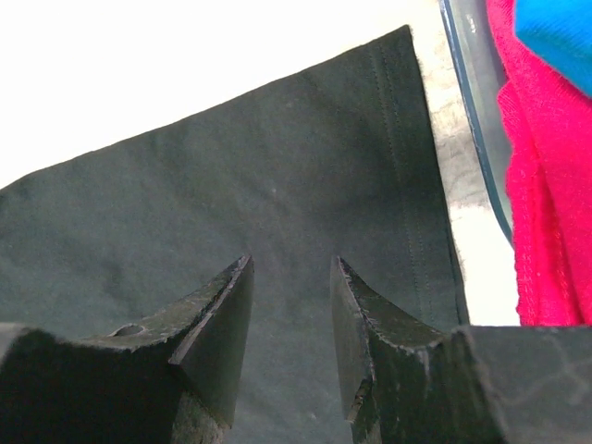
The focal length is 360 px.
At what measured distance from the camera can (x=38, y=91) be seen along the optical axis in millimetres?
190

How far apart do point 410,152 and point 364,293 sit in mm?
100

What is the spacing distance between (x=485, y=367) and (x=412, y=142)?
15.8 cm

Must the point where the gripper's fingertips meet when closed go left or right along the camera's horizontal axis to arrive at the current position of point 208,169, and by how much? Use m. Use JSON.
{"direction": "left", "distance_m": 0.045}

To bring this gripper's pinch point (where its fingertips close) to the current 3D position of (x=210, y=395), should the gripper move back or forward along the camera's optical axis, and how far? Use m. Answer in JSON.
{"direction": "back", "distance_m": 0.063}

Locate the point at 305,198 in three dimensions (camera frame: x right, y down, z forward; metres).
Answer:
(0.001, -0.011, 0.191)

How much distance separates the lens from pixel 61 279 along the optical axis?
0.224m

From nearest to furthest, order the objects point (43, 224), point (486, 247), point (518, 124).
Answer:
point (518, 124)
point (486, 247)
point (43, 224)

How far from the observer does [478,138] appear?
0.102 metres

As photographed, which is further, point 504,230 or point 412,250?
point 412,250

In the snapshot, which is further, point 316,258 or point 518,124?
point 316,258

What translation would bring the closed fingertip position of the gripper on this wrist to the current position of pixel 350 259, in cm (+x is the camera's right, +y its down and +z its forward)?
(3.1, 0.3, 4.9)

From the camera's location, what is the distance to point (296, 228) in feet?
0.646

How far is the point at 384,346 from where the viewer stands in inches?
2.34

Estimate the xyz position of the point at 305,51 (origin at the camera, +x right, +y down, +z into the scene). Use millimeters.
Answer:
(1, -79, 170)

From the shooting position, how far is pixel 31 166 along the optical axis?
203 mm

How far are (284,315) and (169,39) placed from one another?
159mm

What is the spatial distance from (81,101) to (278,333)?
0.550ft

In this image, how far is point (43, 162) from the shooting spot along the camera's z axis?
202mm

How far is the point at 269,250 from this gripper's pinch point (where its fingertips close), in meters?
0.055

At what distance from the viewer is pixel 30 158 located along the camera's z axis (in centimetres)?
20.2

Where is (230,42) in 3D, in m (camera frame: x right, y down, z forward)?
(-0.035, -0.085, 0.172)

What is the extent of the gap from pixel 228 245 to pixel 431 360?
0.567 feet

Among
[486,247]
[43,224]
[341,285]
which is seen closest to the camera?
[341,285]

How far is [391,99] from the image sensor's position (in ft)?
0.564

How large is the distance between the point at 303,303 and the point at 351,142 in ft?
0.310

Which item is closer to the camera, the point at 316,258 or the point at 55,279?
the point at 316,258
